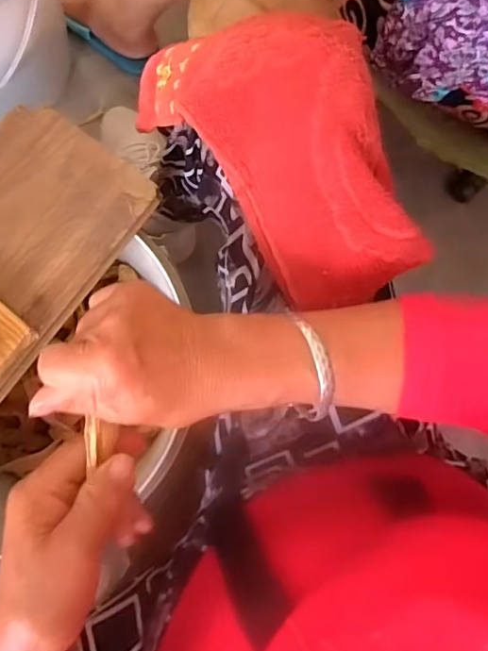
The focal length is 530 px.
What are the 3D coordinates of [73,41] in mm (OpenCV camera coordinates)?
(-276, -459, 755)

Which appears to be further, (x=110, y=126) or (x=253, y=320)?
(x=110, y=126)

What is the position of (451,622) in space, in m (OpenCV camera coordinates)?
(0.082, 0.118, 0.263)

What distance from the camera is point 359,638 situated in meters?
0.290

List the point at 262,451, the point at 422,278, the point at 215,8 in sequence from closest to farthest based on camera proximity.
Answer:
the point at 262,451, the point at 215,8, the point at 422,278

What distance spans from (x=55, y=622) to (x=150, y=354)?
0.460ft

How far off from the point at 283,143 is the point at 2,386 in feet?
0.957

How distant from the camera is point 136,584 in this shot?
48.6 cm

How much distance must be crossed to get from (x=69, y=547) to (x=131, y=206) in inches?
10.33

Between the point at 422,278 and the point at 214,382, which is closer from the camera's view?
the point at 214,382

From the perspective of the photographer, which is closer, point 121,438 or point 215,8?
point 121,438

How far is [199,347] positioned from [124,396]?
0.168ft

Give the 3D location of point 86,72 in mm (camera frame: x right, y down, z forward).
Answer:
(-255, -411, 766)

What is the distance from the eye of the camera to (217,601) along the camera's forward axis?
374 mm

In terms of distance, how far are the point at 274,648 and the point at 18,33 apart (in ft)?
1.991

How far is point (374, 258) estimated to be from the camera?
371mm

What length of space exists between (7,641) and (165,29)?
0.811m

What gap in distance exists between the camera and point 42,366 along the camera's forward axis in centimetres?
29.8

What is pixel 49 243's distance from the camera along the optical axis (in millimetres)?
427

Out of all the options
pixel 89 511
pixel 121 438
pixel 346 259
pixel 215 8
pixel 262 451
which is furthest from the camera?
pixel 215 8

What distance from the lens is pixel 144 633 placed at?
45.6cm

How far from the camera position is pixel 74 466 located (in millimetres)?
319

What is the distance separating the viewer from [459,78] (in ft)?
1.489
